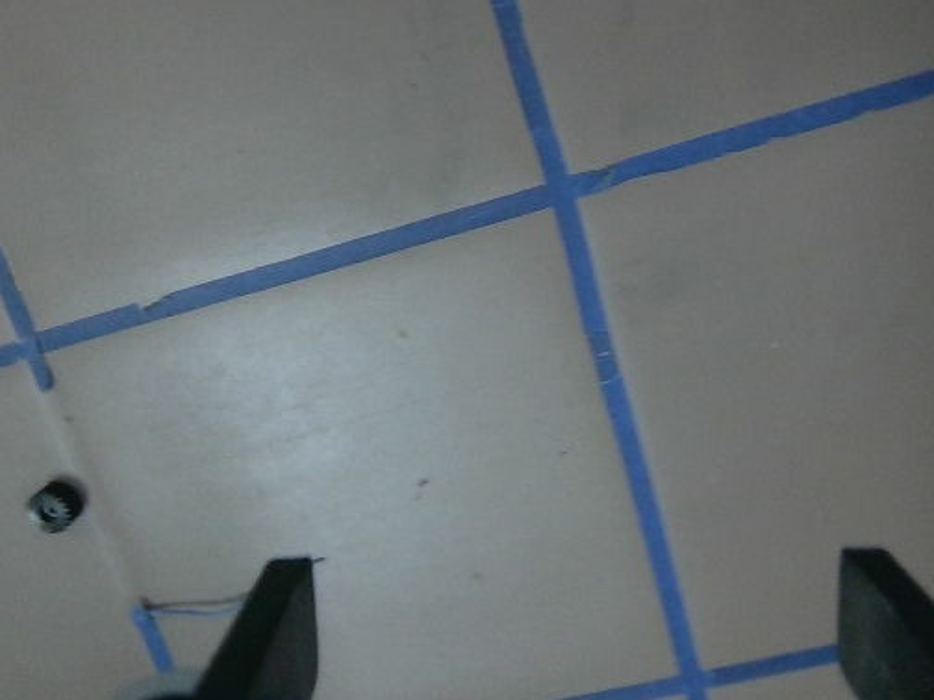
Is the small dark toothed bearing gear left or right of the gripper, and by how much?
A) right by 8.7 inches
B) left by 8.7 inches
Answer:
B
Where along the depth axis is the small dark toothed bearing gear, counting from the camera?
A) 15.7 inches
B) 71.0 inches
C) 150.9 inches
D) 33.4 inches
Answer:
A
